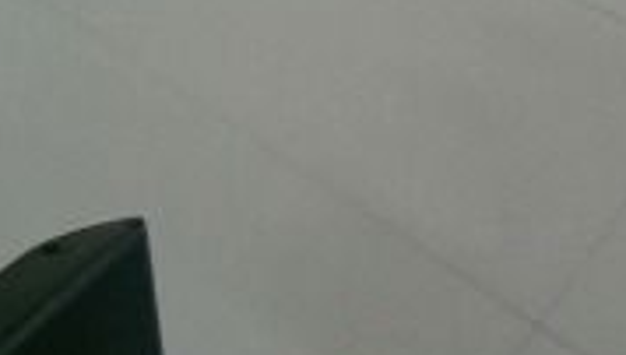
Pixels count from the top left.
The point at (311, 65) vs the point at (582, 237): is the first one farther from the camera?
yes

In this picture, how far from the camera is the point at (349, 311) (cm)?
19.2 centimeters

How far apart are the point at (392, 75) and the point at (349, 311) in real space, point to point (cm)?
7.4 centimeters

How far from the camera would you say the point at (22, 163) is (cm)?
24.7 centimeters

